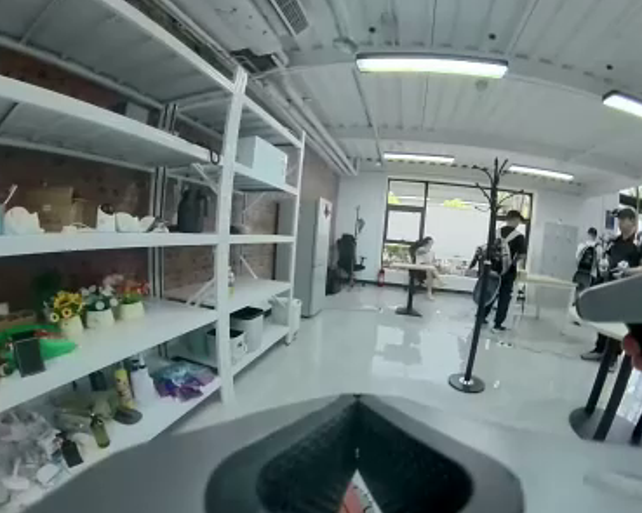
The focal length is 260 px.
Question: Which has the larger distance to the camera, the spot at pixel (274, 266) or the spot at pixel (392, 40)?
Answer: spot at pixel (274, 266)

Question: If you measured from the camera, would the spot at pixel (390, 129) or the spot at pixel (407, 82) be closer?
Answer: spot at pixel (407, 82)

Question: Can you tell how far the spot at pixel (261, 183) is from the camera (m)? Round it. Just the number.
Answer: 1.8

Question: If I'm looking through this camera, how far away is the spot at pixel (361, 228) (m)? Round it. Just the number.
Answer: 5.1

